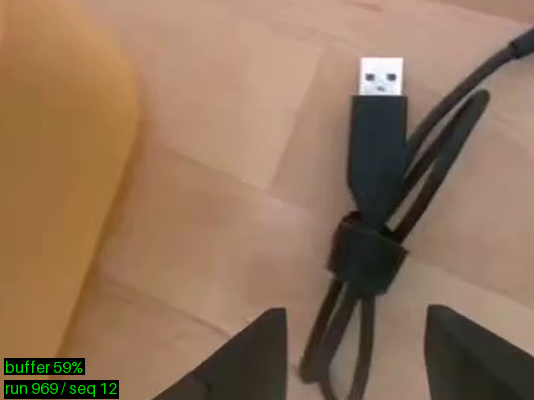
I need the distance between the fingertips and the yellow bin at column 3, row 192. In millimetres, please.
The gap is 79 mm.
